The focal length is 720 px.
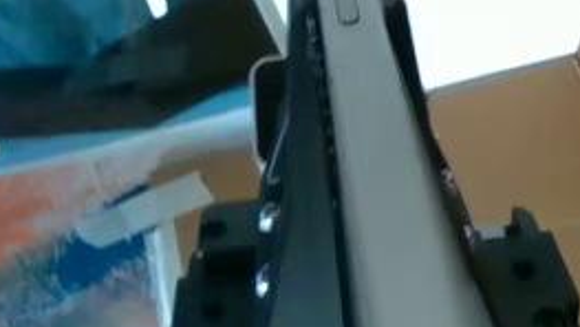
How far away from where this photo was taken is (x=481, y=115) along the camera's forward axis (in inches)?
35.10

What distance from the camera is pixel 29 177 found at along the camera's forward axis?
2.618 feet

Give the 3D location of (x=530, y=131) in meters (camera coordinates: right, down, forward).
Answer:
(0.305, -0.040, 0.880)

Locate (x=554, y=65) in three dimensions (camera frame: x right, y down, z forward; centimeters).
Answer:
(33.9, -12.5, 88.7)

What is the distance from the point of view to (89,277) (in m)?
0.76

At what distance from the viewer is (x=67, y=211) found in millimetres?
782

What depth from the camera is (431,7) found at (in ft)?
2.44

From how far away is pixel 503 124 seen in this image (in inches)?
34.88

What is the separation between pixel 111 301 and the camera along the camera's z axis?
2.469ft

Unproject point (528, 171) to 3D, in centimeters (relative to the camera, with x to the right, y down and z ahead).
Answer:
(30.0, 1.0, 87.4)

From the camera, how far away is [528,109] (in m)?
0.88

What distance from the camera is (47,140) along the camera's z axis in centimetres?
82.0
